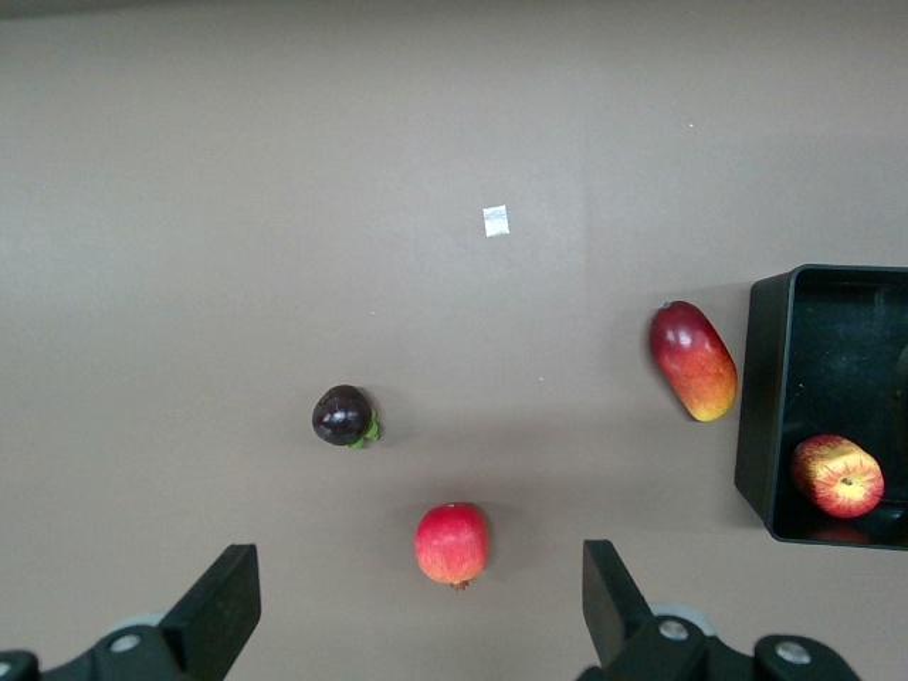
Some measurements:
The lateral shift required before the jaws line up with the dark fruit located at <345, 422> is 10.3 centimeters left.
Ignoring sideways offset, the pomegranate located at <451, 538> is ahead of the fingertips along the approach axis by 36.1 centimeters.
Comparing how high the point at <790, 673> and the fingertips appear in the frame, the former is lower.
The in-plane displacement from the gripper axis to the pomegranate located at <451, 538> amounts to 0.3 centimeters right and 15.8 centimeters down.
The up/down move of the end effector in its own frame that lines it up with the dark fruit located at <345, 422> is 4.7 centimeters down.
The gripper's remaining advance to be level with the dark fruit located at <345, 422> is 38.3 centimeters.
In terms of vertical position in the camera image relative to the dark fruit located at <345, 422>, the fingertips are further down.
